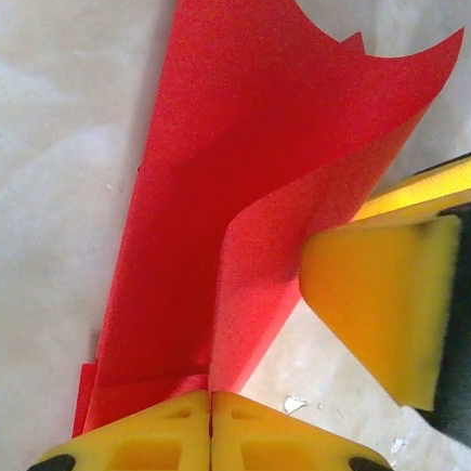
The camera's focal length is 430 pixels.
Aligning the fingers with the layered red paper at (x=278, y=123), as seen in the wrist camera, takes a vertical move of 54 millimetres up.
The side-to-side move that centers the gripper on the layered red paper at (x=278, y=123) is 17 millimetres to the right.
